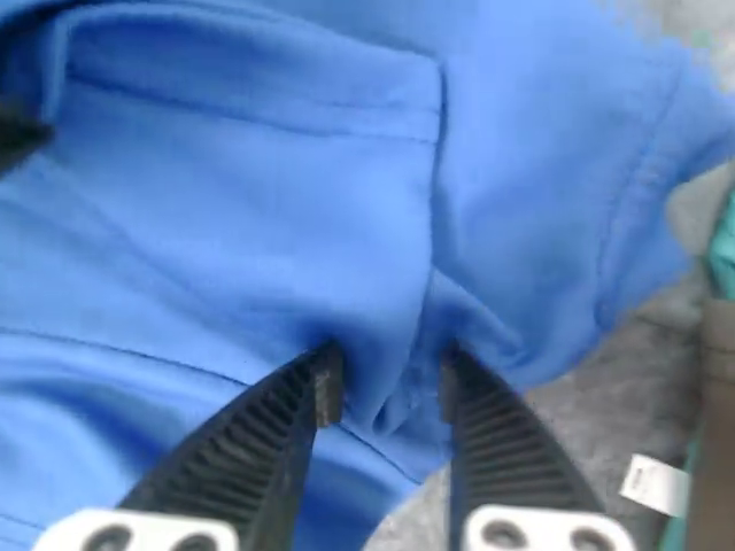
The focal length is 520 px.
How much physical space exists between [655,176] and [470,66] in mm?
49

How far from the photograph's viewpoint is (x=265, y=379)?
0.362 ft

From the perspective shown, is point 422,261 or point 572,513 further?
point 422,261

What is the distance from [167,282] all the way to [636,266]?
0.111 metres

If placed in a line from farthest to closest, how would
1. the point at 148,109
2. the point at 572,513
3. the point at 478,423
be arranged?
the point at 148,109
the point at 478,423
the point at 572,513

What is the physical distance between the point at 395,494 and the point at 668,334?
8.4 cm

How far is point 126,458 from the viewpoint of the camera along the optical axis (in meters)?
0.126

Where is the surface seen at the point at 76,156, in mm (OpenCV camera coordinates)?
(-67, -27, 123)

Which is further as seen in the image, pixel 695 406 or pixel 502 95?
pixel 695 406

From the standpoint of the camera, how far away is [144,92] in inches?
4.79

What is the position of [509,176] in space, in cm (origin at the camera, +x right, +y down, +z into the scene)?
(3.4, -2.2, 12.0)

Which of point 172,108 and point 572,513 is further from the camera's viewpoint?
point 172,108

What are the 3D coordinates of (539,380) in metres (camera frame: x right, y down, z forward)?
(0.044, 0.027, 0.129)

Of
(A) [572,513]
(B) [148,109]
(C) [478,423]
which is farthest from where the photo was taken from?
(B) [148,109]

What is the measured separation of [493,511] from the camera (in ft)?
0.243

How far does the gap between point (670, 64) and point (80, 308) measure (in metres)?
0.147

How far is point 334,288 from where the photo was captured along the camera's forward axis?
123 millimetres

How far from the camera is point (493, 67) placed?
117 millimetres

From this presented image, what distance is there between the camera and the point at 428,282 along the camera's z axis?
123mm

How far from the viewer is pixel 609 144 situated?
11.9 cm

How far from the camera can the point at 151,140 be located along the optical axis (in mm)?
123

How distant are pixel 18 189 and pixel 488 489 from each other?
12.2cm

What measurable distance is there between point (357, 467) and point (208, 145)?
88 millimetres
